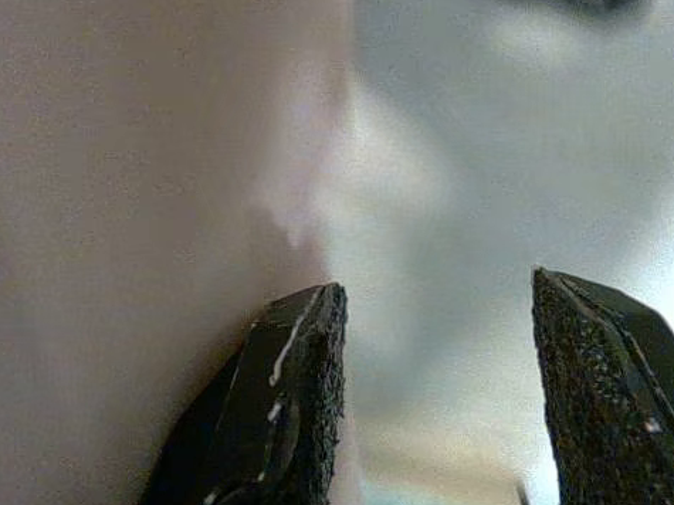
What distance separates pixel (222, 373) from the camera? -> About 8.2 cm.
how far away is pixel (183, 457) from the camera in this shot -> 6.7 cm, roughly.
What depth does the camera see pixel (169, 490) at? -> Somewhere near 6.4 cm.
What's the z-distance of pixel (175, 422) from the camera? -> It's 7.4 cm away.
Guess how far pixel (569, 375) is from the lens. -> I'd say 8.2 cm.
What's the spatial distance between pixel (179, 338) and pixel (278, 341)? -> It comes to 1.3 cm.
